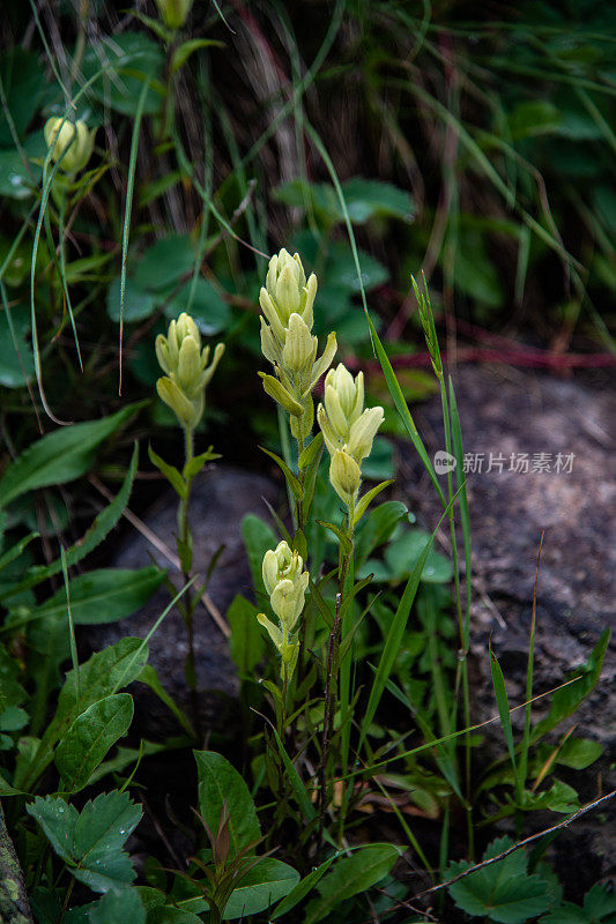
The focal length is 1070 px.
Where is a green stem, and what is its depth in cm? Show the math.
Pixel: (459, 619)
Edge pixels: (442, 373), (469, 855)
Span in the image = √((469 − 442)² + (855 − 373)²) = 483 px
Real span ≈ 25.4 cm
Depth = focal length × real span / span in the image = 1070 × 25.4 / 483 = 56.3 cm
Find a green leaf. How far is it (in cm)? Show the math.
Pixel: (98, 596)
Edge pixels: (13, 619), (163, 579)
Span in the image = √((163 − 13)² + (619 − 579)²) = 155 px
Real span ≈ 8.9 cm
Depth = focal length × real span / span in the image = 1070 × 8.9 / 155 = 61.4 cm
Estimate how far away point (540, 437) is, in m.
0.79
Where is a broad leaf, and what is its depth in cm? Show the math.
Pixel: (91, 837)
Edge pixels: (37, 796), (134, 876)
Span in the image = √((134 − 37)² + (876 − 796)²) = 126 px
Real span ≈ 5.7 cm
Depth = focal length × real span / span in the image = 1070 × 5.7 / 126 = 48.4 cm
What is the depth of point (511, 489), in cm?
73.0
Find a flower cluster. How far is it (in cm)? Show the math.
Pixel: (291, 341)
Edge pixels: (284, 251), (301, 438)
Span in the image = √((301 − 284)² + (438 − 251)²) = 188 px
Real span ≈ 8.4 cm
Depth = focal length × real span / span in the image = 1070 × 8.4 / 188 = 47.8 cm
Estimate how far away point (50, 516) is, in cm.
66.5
